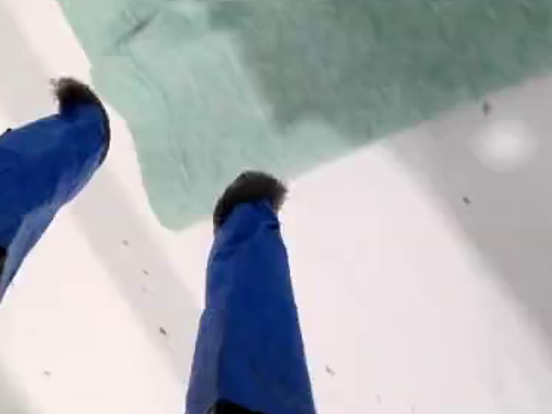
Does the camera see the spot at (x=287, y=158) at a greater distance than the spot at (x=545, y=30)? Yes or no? yes
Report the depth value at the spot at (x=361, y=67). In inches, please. 8.9 inches
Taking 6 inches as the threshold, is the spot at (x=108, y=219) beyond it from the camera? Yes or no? yes
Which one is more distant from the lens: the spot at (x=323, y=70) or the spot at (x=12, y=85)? the spot at (x=12, y=85)
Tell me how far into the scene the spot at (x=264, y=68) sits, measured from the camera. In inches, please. 9.5 inches
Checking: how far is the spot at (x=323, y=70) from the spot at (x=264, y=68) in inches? 0.8 inches
